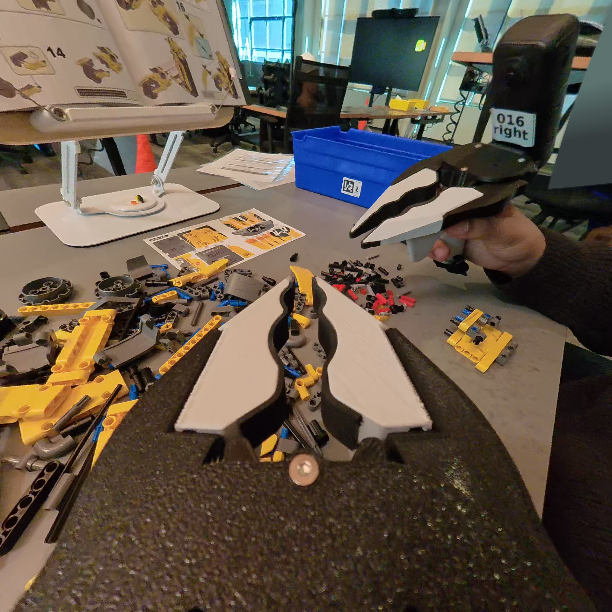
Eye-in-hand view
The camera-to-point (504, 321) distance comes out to 291 millimeters.
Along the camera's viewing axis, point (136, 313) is 239 millimeters out.
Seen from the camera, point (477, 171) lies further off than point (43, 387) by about 47 millimeters.
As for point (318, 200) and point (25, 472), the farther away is point (318, 200).
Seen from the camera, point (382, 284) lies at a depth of 317 millimeters.
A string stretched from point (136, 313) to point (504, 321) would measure 386 millimeters.
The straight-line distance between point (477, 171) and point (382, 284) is 141 millimeters.
